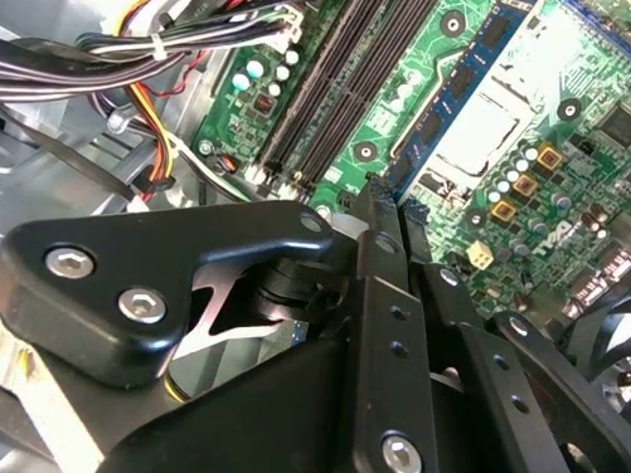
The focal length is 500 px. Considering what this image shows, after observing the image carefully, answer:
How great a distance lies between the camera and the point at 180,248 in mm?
89

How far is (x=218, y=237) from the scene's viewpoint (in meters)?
0.096

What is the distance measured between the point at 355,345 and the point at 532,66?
207 millimetres

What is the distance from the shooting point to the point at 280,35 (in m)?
0.211

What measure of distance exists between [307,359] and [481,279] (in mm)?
241

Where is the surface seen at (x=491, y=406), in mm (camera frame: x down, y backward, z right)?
(28, -79, 29)

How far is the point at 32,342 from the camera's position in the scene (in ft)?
0.242

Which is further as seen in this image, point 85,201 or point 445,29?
point 445,29

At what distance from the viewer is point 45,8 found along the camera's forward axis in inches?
10.24

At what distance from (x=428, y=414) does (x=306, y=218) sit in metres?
0.056

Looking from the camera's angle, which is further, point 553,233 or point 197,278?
point 553,233

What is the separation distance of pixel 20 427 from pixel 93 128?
190mm

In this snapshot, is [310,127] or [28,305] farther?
[310,127]

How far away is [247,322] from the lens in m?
0.112

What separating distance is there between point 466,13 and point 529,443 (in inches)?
8.15

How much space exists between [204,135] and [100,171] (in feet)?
0.251

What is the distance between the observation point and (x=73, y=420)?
2.66 inches

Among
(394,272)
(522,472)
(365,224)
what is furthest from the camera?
(365,224)

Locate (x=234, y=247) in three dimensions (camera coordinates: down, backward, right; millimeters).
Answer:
(2, -96, -15)

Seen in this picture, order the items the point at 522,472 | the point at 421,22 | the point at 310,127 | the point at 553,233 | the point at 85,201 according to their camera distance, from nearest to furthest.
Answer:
the point at 522,472, the point at 85,201, the point at 421,22, the point at 310,127, the point at 553,233

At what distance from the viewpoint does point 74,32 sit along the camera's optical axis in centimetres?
26.6

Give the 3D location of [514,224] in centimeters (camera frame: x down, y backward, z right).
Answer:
(-0.7, -28.0, 11.4)

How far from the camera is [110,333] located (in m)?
0.069
